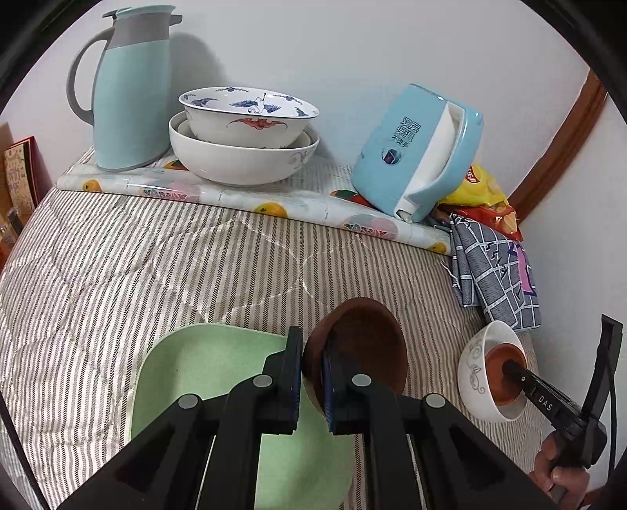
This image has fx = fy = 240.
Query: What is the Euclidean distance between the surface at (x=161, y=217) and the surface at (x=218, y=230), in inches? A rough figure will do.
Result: About 3 in
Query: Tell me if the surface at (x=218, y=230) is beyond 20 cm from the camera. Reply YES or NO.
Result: YES
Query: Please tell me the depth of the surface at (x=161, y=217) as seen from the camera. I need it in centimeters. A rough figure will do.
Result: About 23 cm
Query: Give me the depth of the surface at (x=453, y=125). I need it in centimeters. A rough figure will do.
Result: About 21 cm
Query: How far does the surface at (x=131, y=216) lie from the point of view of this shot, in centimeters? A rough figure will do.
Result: About 21 cm
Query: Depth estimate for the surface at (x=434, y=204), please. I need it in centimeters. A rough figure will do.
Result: About 34 cm
